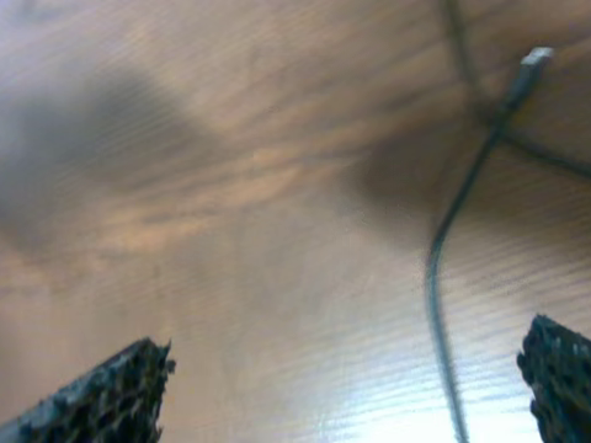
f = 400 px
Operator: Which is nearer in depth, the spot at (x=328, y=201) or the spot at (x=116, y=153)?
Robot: the spot at (x=328, y=201)
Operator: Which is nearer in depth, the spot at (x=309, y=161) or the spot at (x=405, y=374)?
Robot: the spot at (x=405, y=374)
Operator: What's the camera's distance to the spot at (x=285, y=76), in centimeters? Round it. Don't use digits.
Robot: twenty-six centimetres
